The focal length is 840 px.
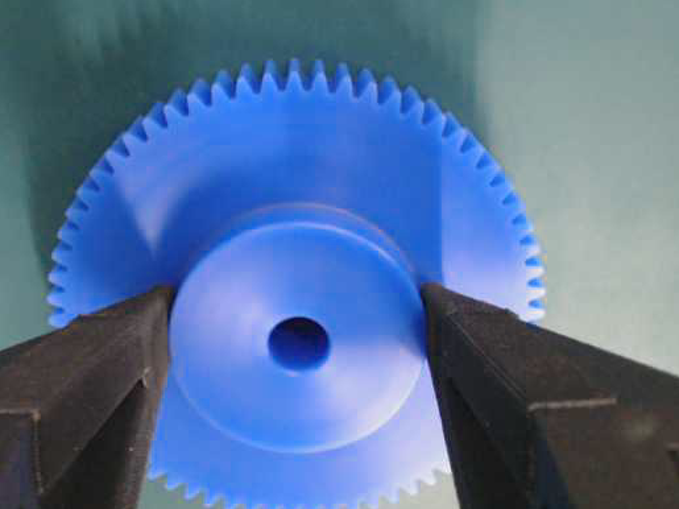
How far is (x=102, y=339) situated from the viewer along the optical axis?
12.9 cm

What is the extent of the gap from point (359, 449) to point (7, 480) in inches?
3.82

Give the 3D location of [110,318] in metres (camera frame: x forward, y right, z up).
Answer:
(0.140, -0.039, -0.011)

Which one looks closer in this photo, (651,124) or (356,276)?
(356,276)

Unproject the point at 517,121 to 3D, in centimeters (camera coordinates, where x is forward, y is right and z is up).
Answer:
(17.3, 3.7, 2.7)

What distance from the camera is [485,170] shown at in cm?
16.0

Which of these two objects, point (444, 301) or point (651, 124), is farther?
point (651, 124)

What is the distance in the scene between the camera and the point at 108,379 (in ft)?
0.41

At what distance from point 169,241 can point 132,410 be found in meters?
0.03

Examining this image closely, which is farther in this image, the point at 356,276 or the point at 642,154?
the point at 642,154

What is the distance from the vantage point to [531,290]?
6.61 inches

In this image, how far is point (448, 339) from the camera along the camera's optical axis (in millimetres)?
142

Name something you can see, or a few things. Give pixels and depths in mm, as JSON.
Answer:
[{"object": "small gear", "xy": [295, 253], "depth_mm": 152}]

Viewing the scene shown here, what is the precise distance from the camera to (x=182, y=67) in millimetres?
166

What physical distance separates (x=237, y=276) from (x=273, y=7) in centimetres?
5.3

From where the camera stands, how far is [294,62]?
0.522 ft

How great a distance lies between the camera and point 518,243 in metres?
0.17

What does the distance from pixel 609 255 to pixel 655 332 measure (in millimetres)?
23
